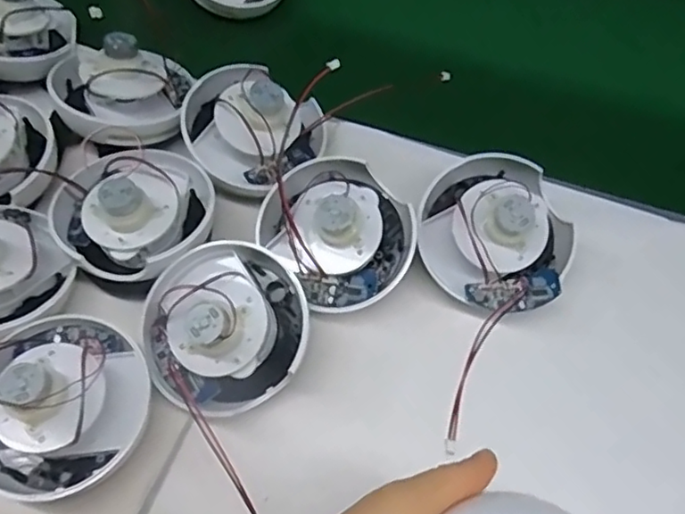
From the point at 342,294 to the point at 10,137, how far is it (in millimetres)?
261

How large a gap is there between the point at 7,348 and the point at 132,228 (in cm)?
10.1

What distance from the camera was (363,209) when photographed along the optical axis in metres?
0.404

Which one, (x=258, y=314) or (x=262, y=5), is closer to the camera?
(x=258, y=314)

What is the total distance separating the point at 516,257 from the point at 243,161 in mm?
207

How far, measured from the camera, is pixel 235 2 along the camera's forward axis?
0.561 meters

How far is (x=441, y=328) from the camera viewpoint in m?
0.407

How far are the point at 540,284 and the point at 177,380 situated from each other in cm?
24.5

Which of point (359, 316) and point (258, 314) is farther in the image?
point (359, 316)

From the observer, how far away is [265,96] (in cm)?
42.7

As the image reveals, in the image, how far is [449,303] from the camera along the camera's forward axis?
413 millimetres

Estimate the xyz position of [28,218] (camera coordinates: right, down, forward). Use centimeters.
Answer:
(-22.0, -2.7, 42.8)

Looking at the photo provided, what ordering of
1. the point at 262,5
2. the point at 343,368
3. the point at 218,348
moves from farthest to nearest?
the point at 262,5 → the point at 343,368 → the point at 218,348

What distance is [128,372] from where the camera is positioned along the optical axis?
38.0cm

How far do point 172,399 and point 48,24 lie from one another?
32.8 centimetres

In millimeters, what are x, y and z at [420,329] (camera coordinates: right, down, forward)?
(52, 49, 408)

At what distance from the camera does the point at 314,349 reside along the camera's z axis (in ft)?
1.321

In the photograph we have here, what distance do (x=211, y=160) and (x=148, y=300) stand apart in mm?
119

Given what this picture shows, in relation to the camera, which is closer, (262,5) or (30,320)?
(30,320)

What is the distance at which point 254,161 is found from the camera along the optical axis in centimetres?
44.7

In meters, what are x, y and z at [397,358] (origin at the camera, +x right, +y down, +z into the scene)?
(0.036, 0.066, 0.400)

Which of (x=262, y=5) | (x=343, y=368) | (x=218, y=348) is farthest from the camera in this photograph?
(x=262, y=5)

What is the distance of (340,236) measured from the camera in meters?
0.390
